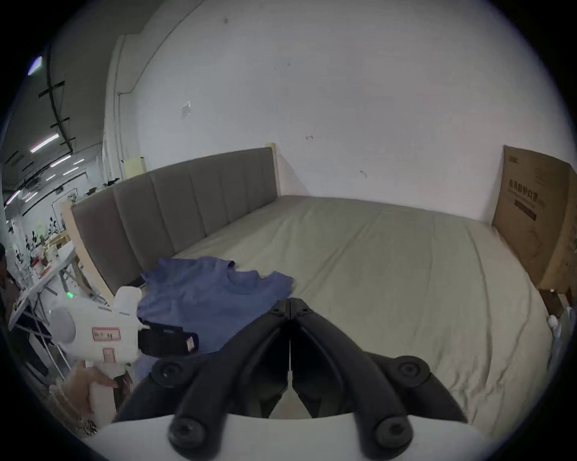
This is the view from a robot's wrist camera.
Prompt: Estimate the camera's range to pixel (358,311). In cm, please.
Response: about 31.9 cm

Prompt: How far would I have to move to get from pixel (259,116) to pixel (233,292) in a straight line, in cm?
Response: about 117.0 cm

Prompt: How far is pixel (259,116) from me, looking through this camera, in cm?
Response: about 103.6 cm

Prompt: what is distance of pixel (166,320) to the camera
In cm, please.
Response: about 31.8 cm

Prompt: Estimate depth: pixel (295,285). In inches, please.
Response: about 16.3 in

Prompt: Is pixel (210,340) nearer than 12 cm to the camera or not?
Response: no

